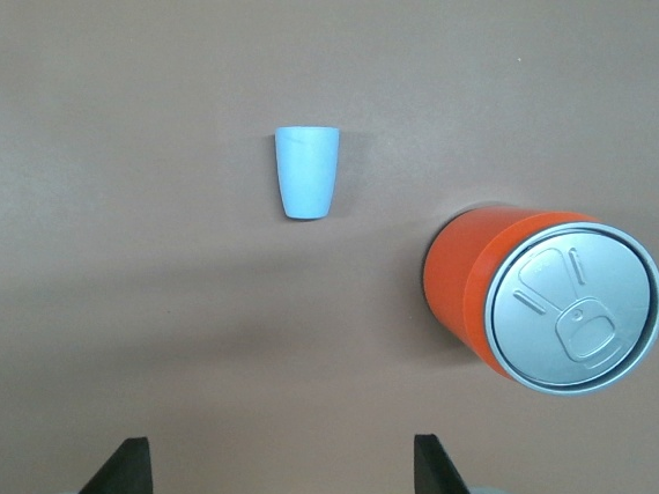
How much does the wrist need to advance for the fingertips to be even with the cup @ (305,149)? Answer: approximately 370 mm
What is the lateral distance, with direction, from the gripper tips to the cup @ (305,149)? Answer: right by 6 mm
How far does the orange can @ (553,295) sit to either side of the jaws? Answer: right by 236 mm
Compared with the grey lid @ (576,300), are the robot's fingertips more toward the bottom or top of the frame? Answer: bottom
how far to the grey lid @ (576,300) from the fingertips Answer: approximately 360 mm
